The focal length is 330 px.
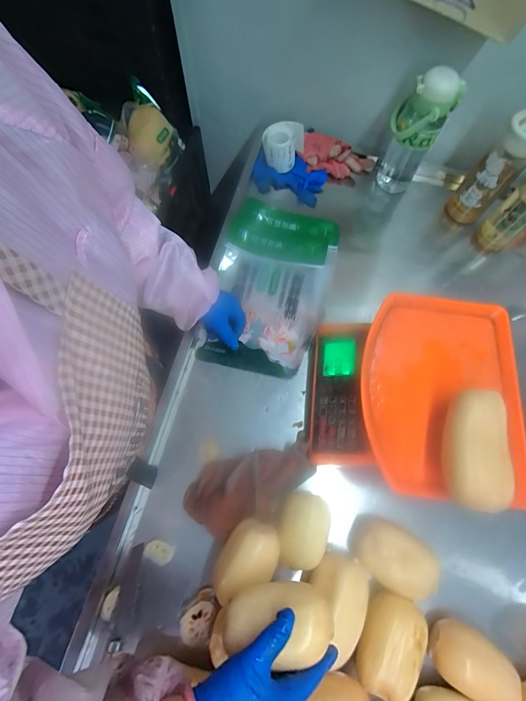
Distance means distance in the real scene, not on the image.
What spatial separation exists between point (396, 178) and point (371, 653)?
83.2cm

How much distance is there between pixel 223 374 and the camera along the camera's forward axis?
1.952ft

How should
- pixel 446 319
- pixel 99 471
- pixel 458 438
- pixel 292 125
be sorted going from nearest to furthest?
pixel 99 471 < pixel 458 438 < pixel 446 319 < pixel 292 125

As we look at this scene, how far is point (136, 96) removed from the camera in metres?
0.695

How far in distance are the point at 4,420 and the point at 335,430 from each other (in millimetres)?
425

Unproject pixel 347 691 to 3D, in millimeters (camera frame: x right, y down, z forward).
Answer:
(106, 426, 413)

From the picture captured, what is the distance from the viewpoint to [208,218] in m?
0.972

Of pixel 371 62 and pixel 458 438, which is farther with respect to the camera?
pixel 371 62

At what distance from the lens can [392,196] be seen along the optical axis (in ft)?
2.442

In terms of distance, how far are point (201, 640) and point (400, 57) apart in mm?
989

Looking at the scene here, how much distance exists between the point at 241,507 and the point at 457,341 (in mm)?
409

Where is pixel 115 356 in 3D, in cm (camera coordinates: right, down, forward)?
(-12.6, 0.6, 28.6)

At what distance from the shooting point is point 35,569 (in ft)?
0.829

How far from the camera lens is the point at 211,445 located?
55.4 centimetres

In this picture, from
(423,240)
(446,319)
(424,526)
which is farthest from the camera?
(423,240)

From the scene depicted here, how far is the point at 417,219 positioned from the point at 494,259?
197 mm

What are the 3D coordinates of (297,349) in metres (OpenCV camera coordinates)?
(0.062, -0.001, 0.595)

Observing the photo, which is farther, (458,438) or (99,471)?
(458,438)

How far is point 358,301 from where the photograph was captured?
113.0cm

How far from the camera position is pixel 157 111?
70.9 cm

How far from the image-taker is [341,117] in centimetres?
76.0

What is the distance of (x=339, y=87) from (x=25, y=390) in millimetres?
832
